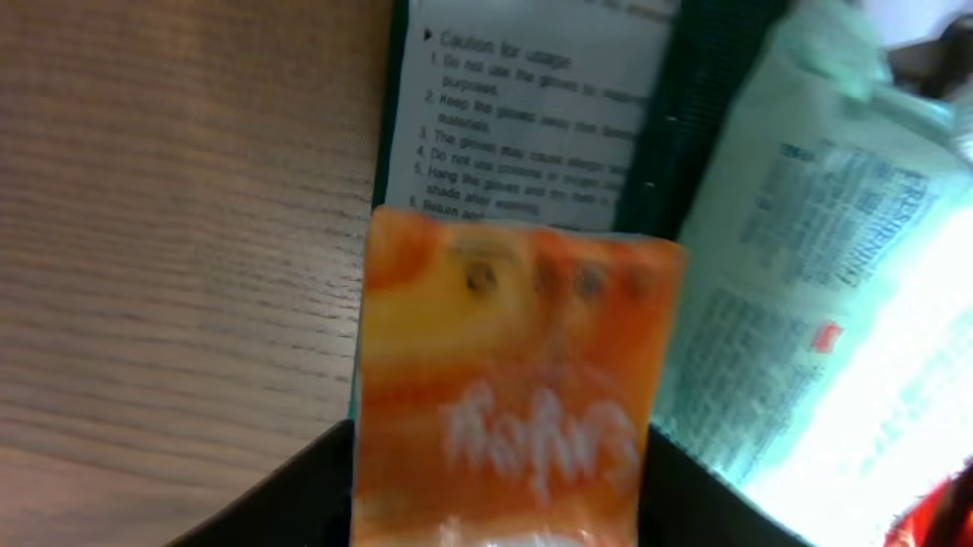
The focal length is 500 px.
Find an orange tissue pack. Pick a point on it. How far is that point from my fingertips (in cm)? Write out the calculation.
Where the fingertips would meet: pixel (485, 449), depth ~ 9.5 cm
Orange tissue pack: pixel (519, 313), depth ~ 7.2 cm
Ahead = object depth - fingertip depth = 7.2 - 9.5 = -2.3 cm
Right of the fingertips ~ 0.5 cm
Down from the fingertips ~ -2.8 cm
Total distance = sqrt(ahead**2 + right**2 + down**2) = sqrt((-2.3)**2 + 0.5**2 + (-2.8)**2) = 3.7 cm
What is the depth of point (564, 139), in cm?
9.9
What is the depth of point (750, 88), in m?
0.082
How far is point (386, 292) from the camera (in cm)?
7.1
